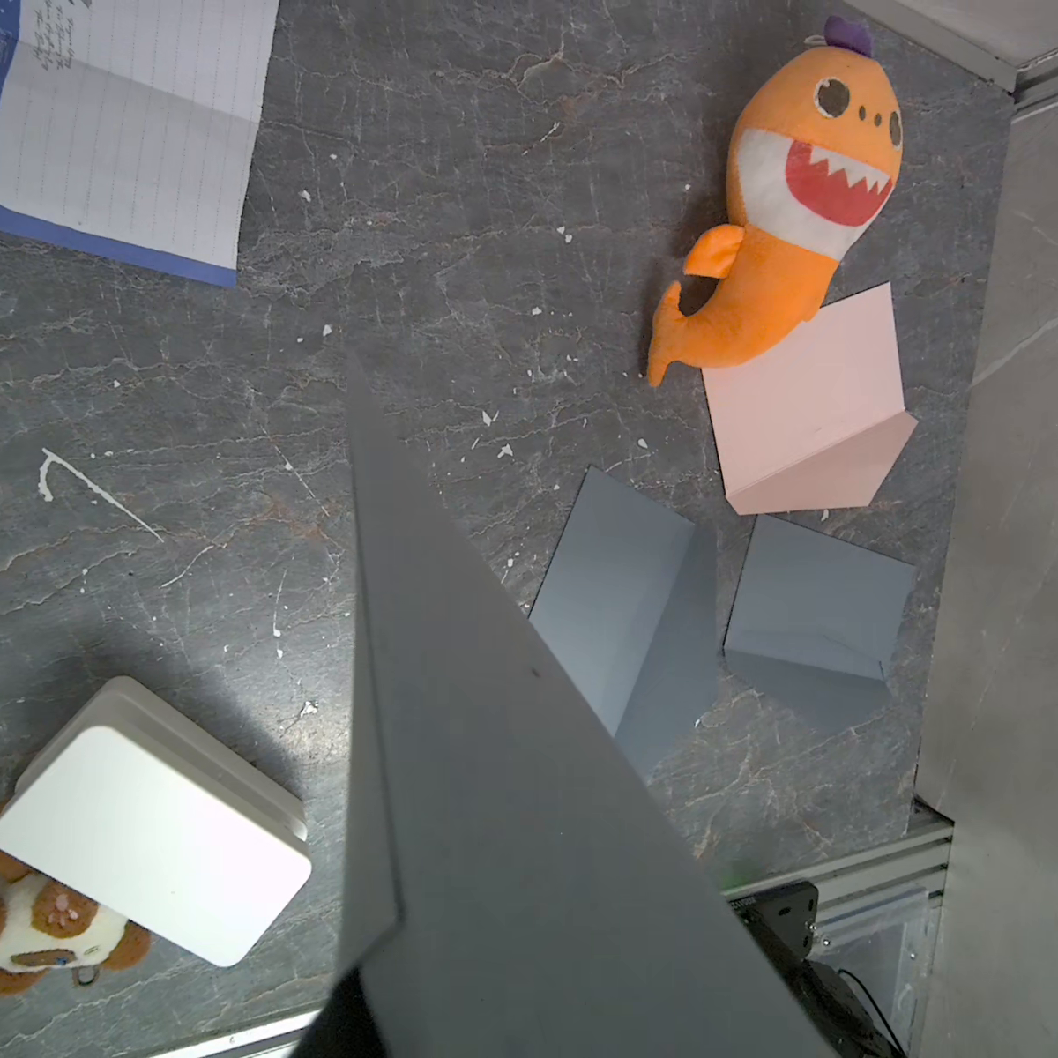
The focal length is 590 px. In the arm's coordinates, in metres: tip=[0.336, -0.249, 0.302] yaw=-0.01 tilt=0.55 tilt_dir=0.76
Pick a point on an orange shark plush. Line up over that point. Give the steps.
Orange shark plush: at (786, 210)
Spot straight below the gripper: (312, 551)
Offset right in the picture: about 0.297 m
Offset up in the picture: about 0.202 m
Picture right, in the arm's axes = (cos(yaw), sin(yaw)) = (cos(-0.01), sin(-0.01)) = (1.000, -0.010)
Picture up, in the arm's axes = (-sin(yaw), cos(yaw)) = (0.010, 1.000)
Move = offset right * picture right + offset up * picture up = 0.297 * (1.000, -0.010) + 0.202 * (0.010, 1.000) = (0.299, 0.199) m
Target = tip + move = (0.336, -0.249) + (0.299, 0.199) = (0.635, -0.050) m
Length of the move = sqrt(0.299^2 + 0.199^2) = 0.359 m
Lined up before moving (within 0.02 m)? 0.359 >= 0.02, so no
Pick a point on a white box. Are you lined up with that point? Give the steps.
White box: at (154, 843)
Spot straight below the gripper: (312, 551)
Offset right in the picture: about -0.084 m
Offset up in the picture: about -0.124 m
Picture right, in the arm's axes = (cos(yaw), sin(yaw)) = (cos(-0.01), sin(-0.01)) = (1.000, -0.010)
Picture up, in the arm's axes = (-sin(yaw), cos(yaw)) = (0.010, 1.000)
Move = offset right * picture right + offset up * picture up = -0.084 * (1.000, -0.010) + (-0.124) * (0.010, 1.000) = (-0.085, -0.123) m
Target = tip + move = (0.336, -0.249) + (-0.085, -0.123) = (0.251, -0.372) m
Length of the move = sqrt((-0.085)^2 + (-0.123)^2) = 0.150 m
Lined up (within 0.02 m)? 0.150 >= 0.02, so no
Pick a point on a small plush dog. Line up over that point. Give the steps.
Small plush dog: at (26, 924)
Spot straight below the gripper: (312, 551)
Offset right in the picture: about -0.140 m
Offset up in the picture: about -0.155 m
Picture right, in the arm's axes = (cos(yaw), sin(yaw)) = (cos(-0.01), sin(-0.01)) = (1.000, -0.010)
Picture up, in the arm's axes = (-sin(yaw), cos(yaw)) = (0.010, 1.000)
Move = offset right * picture right + offset up * picture up = -0.140 * (1.000, -0.010) + (-0.155) * (0.010, 1.000) = (-0.142, -0.154) m
Target = tip + move = (0.336, -0.249) + (-0.142, -0.154) = (0.194, -0.403) m
Length of the move = sqrt((-0.142)^2 + (-0.154)^2) = 0.209 m
Lined up before moving (within 0.02 m)? 0.209 >= 0.02, so no
